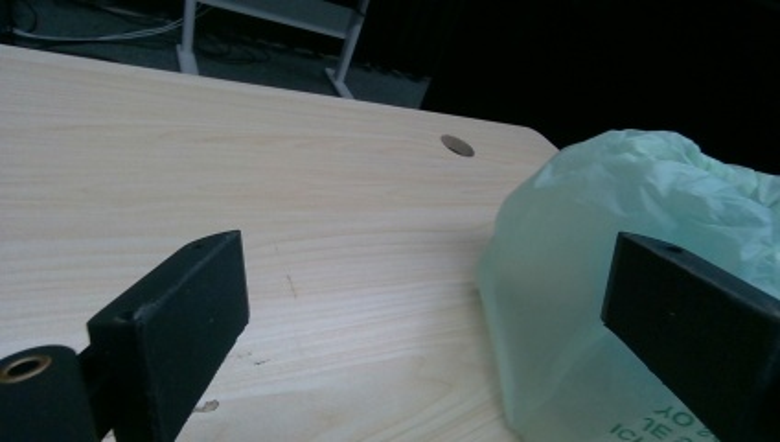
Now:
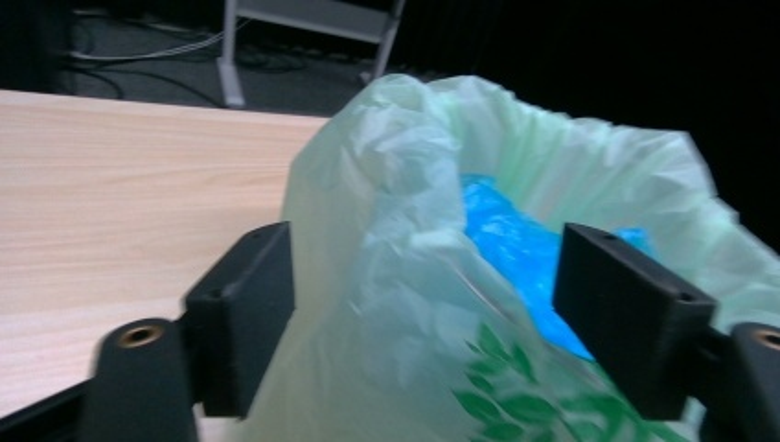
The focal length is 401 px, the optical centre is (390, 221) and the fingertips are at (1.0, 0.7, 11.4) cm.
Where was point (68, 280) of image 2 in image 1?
[6, 216]
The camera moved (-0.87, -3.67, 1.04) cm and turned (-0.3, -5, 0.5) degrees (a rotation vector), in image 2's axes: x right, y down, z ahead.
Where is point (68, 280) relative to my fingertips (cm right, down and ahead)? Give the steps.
Same point in image 1: (6, 216)
Lens distortion: small
With the camera's turn undone = (6, 216) rotated by (0.3, 5, -0.5) degrees = (68, 217)
Shift in y = 217 − 280 = -63 px
Pixels from centre = 217 − 221 = -4 px
Depth = (focal length × move down − pixels from centre × move ahead) ÷ shift = (401 × (-3.67) − (-4) × 1.04) ÷ (-63) = (-1471.67 − (-4.16)) ÷ (-63) = -1467.51 ÷ (-63) = 23.3 cm
Right of the camera ≈ -18.9 cm
Down from the camera ≈ 3.5 cm
From the fingertips = (right, down, depth) − fingertips = (-18.9, 3.5, 23.3) − (1.0, 0.7, 11.4) = (-19.9, 2.8, 11.9) cm
Between the fingers? no
